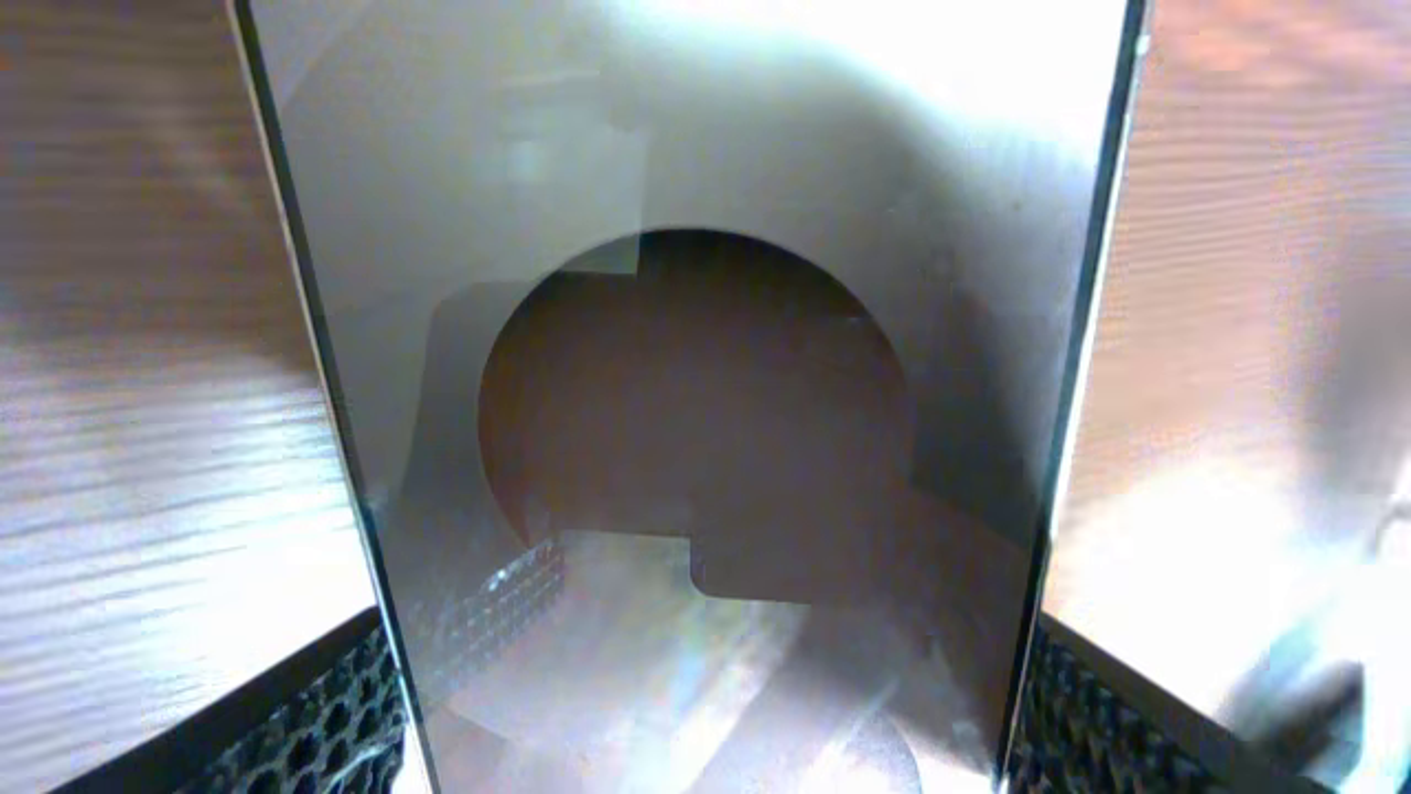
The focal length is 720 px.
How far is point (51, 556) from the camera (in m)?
0.113
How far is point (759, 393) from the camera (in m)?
0.076
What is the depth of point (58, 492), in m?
0.112
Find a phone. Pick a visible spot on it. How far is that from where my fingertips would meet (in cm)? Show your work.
Where the fingertips would meet: at (704, 651), depth ≈ 9.5 cm
Phone: at (697, 230), depth ≈ 7.0 cm
Forward = object depth - fingertip depth = 7.0 - 9.5 = -2.5 cm
Right of the fingertips ≈ 0.0 cm
Down from the fingertips ≈ -5.0 cm
Total distance = sqrt(forward^2 + right^2 + down^2) = sqrt((-2.5)^2 + 0.0^2 + (-5.0)^2) = 5.6 cm
